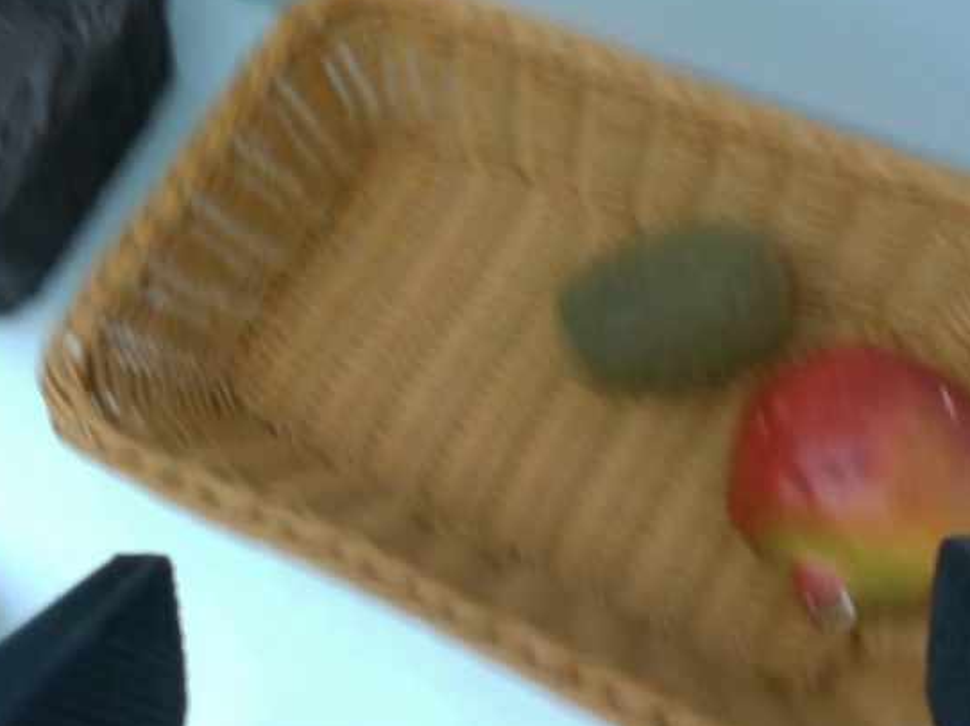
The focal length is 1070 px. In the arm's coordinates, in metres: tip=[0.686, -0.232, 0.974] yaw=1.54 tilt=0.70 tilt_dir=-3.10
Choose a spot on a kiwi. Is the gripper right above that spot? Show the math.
Kiwi: pixel (686, 306)
Spot straight below the gripper: (576, 640)
Gap right in the picture ≈ 0.036 m
Gap up in the picture ≈ 0.099 m
Picture right, in the arm's axes = (cos(yaw), sin(yaw)) = (cos(1.54), sin(1.54)) = (0.031, 1.000)
Picture up, in the arm's axes = (-sin(yaw), cos(yaw)) = (-1.000, 0.031)
Move = gap right × picture right + gap up × picture up = 0.036 × (0.031, 1.000) + 0.099 × (-1.000, 0.031) = (-0.098, 0.039) m
Goal = tip + move = (0.686, -0.232) + (-0.098, 0.039) = (0.588, -0.193) m
Distance to move = √((-0.098)² + 0.039²) = 0.105 m
Lined up (within 0.02 m)? 0.105 ≥ 0.02, so no
